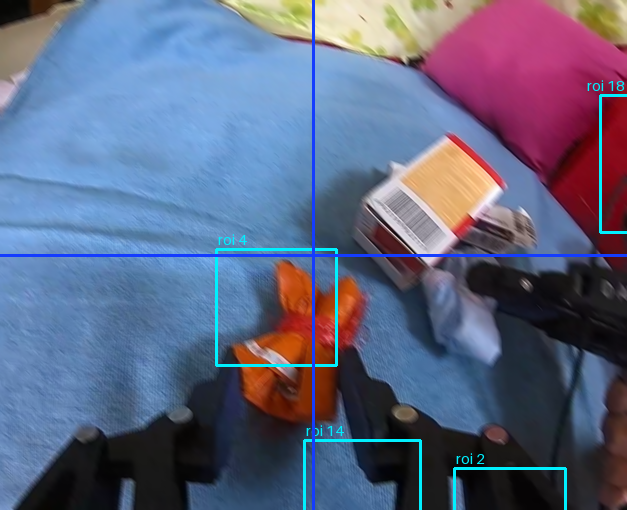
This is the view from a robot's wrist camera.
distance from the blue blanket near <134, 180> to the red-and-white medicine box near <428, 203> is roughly 17.8 cm
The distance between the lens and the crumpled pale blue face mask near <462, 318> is 14.8 cm.
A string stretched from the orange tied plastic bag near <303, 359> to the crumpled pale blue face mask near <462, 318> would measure 8.8 cm.
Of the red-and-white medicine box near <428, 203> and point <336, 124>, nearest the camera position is the red-and-white medicine box near <428, 203>.
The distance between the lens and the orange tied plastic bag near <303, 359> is 11.7 cm.
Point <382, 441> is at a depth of 7.0 cm.
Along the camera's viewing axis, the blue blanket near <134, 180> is 17.7 cm out.
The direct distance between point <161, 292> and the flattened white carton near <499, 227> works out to 22.1 cm.
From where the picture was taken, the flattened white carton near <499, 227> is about 19.8 cm away.
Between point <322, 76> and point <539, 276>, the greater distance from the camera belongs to point <322, 76>.
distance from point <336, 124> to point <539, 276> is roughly 21.8 cm
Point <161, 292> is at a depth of 13.9 cm.
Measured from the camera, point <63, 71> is 24.6 cm away.
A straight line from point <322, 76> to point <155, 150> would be 25.7 cm long.
